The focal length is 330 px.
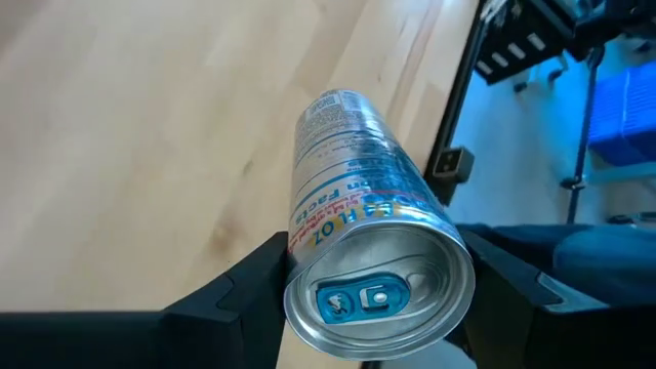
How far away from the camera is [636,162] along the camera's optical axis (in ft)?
6.899

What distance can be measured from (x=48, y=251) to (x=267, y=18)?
1.121ft

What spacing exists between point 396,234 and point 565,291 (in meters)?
0.037

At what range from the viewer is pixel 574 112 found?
7.160 feet

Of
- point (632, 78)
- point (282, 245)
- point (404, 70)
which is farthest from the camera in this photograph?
point (632, 78)

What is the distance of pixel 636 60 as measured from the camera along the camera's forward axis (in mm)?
2759

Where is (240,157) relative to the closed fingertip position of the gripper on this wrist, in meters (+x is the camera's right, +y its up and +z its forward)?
(-0.114, 0.054, 0.270)

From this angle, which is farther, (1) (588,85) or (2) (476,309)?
(1) (588,85)

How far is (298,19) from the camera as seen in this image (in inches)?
17.04

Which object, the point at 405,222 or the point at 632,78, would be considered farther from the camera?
the point at 632,78

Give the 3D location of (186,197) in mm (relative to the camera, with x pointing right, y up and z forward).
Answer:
(-153, -10, 350)

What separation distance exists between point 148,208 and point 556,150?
233.1 centimetres

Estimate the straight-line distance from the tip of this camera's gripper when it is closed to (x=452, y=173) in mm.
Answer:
381

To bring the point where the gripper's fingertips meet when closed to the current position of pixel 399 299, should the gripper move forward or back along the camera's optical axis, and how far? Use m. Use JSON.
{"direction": "back", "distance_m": 0.021}

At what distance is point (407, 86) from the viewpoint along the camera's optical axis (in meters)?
0.502

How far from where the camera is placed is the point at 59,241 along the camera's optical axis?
0.983 ft

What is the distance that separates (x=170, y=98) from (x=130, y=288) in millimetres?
198

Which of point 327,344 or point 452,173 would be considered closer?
point 327,344

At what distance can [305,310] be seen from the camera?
0.089 metres

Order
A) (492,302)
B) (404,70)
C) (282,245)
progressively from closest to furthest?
(492,302) → (282,245) → (404,70)

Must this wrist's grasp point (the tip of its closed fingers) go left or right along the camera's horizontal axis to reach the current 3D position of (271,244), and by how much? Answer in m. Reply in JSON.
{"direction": "left", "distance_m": 0.027}

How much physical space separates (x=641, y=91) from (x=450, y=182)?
251.4 cm

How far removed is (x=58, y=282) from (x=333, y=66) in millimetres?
384

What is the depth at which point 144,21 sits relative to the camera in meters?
0.352

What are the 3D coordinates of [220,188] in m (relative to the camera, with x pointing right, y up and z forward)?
(-0.122, 0.000, 0.367)

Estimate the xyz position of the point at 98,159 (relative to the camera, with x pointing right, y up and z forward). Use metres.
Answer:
(-0.226, 0.028, 0.320)

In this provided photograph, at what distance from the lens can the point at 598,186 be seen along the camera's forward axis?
7.051 ft
